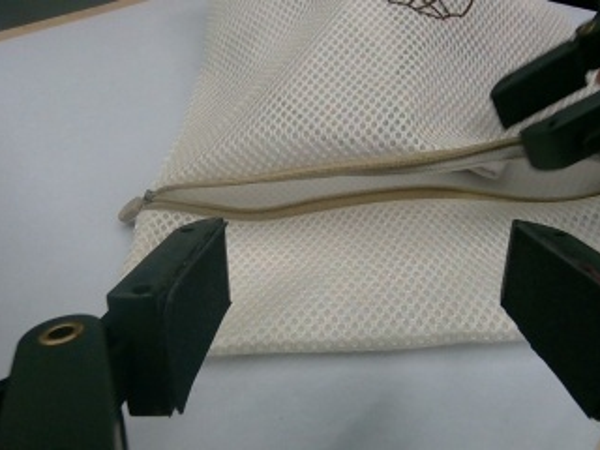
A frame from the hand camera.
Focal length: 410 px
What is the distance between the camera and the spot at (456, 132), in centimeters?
19.7 cm
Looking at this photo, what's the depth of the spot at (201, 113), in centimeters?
23.7 cm
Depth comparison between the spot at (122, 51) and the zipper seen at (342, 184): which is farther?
The spot at (122, 51)
